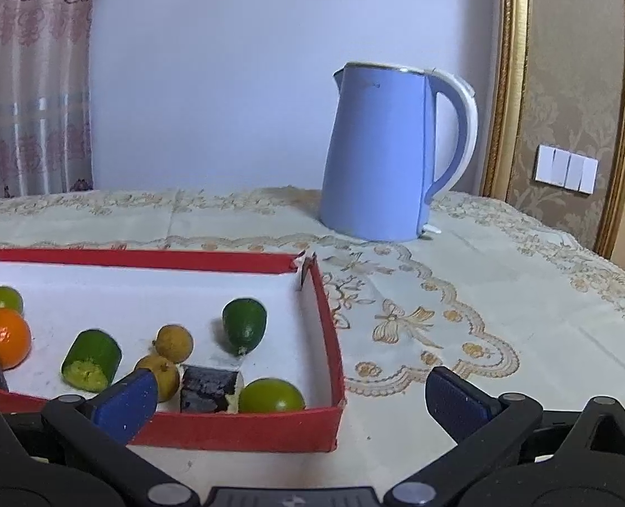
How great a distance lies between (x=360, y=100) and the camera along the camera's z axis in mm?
495

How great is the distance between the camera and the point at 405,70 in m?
0.466

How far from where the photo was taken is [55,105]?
1.078 meters

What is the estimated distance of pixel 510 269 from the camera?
1.577 feet

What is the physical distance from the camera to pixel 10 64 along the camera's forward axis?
85.8cm

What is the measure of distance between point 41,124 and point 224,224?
3.119ft

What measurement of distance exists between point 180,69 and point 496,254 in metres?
1.011

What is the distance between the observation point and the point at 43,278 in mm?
326

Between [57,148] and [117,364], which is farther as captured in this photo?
[57,148]

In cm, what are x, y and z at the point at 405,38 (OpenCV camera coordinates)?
(24.6, -56.2, 96.5)

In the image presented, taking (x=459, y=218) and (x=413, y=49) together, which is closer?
(x=459, y=218)

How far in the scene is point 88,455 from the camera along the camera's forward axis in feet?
0.198

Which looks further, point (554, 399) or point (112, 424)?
point (554, 399)

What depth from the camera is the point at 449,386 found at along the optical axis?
112 millimetres

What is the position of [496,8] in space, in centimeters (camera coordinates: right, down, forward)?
(45.6, -60.5, 82.2)

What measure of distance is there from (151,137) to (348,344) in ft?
3.646

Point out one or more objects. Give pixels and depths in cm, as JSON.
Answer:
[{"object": "dark chunk", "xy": [210, 388], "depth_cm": 19.9}, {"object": "red tray", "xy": [240, 433], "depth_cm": 18.9}, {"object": "blue electric kettle", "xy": [393, 149], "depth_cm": 49.9}, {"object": "whole green fruit", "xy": [244, 324], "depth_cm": 27.3}, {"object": "embroidered tablecloth", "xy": [491, 324], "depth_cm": 35.2}, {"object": "lime", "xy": [271, 396], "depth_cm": 20.2}]

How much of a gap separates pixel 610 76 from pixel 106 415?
1.136m
